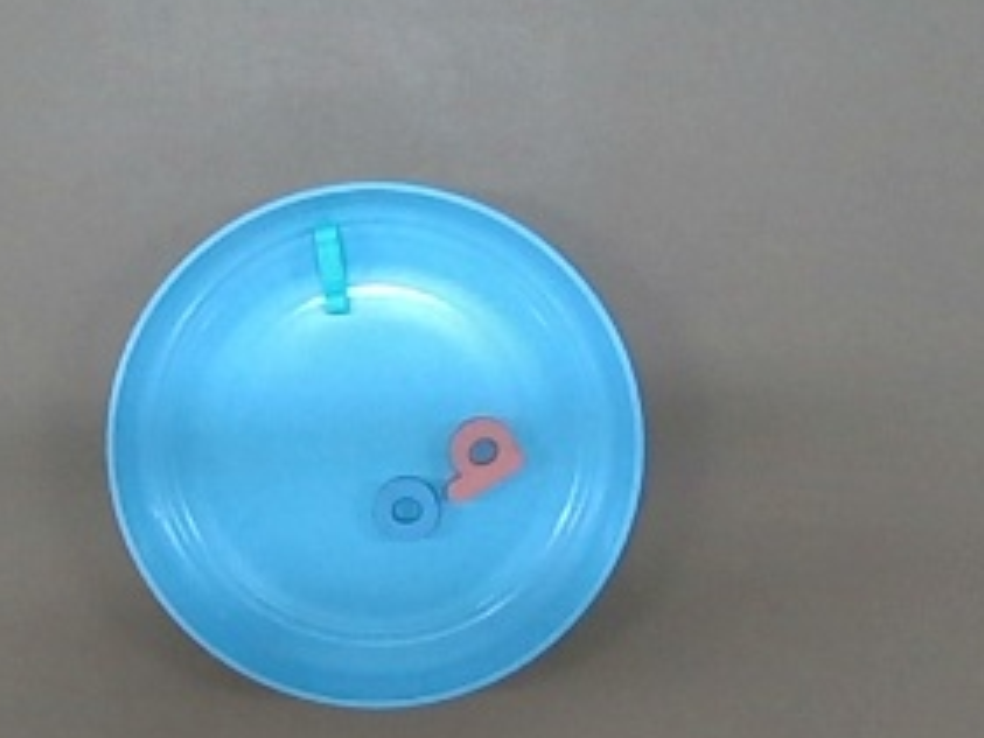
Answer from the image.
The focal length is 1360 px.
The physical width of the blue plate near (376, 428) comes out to 7.8 inches.
